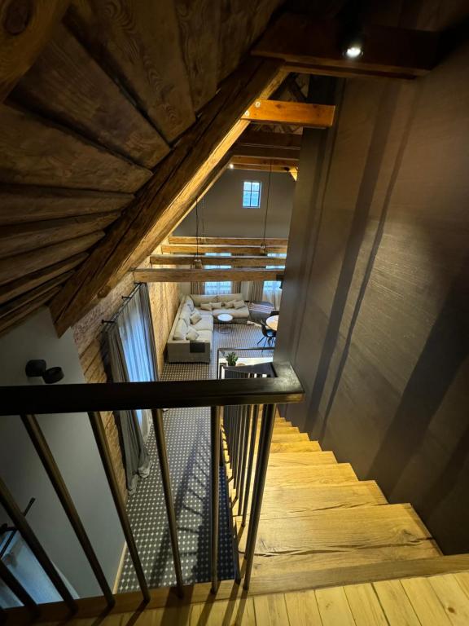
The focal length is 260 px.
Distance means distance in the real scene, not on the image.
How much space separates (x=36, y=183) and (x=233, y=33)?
0.87 metres

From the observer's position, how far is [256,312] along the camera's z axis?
27.5 feet

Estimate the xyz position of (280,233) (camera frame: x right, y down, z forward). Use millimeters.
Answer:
(1546, -2669, 8664)

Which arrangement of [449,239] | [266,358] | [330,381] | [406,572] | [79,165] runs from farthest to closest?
1. [266,358]
2. [330,381]
3. [449,239]
4. [406,572]
5. [79,165]

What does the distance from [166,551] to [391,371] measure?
10.4ft

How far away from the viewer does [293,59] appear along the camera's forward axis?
1.18 m

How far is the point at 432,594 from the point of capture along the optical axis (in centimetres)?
93

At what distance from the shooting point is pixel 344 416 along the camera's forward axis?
6.68 feet

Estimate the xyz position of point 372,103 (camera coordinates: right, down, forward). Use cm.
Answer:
(89, -134, 166)

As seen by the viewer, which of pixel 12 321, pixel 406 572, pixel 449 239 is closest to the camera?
pixel 406 572

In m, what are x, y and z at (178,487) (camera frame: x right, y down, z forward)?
(-0.76, 2.37, 3.52)

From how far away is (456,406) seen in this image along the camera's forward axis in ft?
3.79

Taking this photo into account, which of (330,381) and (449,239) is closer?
(449,239)

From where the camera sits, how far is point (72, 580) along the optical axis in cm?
185

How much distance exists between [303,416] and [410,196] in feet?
7.67

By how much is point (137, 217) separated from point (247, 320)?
6813mm

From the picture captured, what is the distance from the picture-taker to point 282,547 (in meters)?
1.16

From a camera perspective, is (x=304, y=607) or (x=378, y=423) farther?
(x=378, y=423)

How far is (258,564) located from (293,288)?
2.59 meters

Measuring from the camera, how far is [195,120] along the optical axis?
124cm

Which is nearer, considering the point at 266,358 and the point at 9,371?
the point at 9,371

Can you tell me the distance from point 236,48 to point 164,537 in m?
4.25

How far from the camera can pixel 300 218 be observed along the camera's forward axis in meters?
2.84
